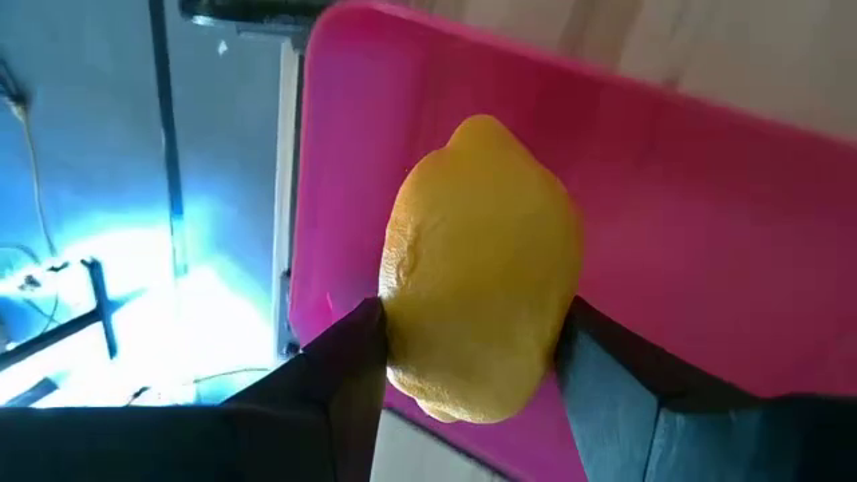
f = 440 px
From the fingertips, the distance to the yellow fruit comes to 1.1 inches.
